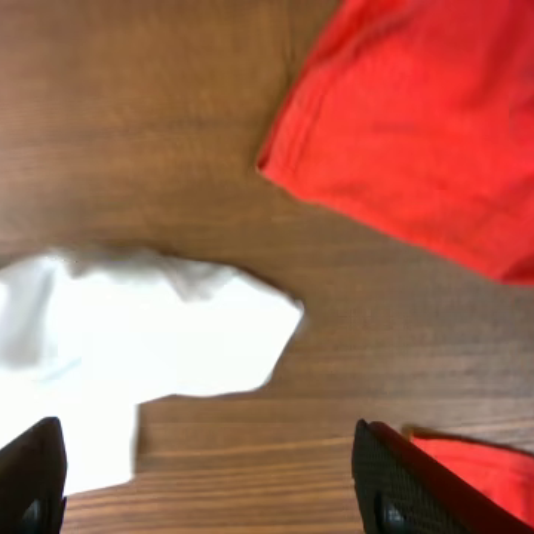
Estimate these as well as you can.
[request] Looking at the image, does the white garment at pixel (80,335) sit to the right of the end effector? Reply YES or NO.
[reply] NO
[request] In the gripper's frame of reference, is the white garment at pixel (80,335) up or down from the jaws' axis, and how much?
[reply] 6.1 centimeters down.
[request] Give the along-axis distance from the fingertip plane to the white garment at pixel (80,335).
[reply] Roughly 13.2 centimeters.
